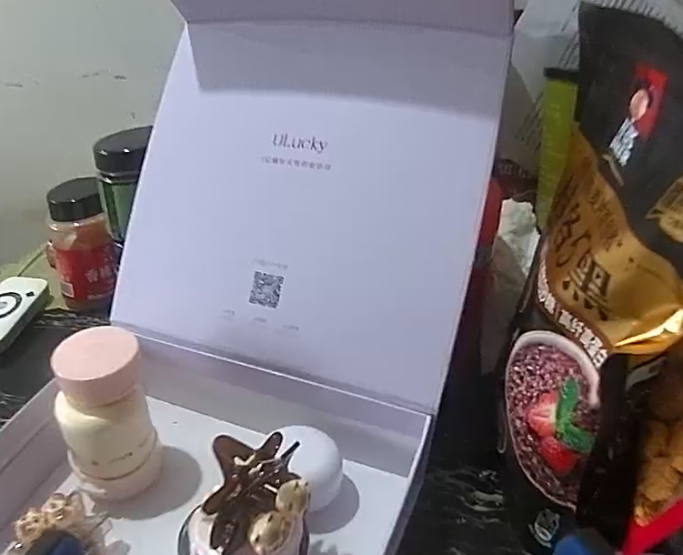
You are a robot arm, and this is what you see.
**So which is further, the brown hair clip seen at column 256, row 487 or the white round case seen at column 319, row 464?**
It would be the white round case.

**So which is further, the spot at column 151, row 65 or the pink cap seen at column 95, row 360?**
It would be the spot at column 151, row 65.

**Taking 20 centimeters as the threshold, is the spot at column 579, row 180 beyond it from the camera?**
yes

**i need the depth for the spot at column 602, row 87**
It's about 29.3 centimeters away.

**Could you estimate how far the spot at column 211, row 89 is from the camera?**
35.2 centimeters, roughly.

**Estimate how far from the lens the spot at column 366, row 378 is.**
Around 30.5 centimeters.

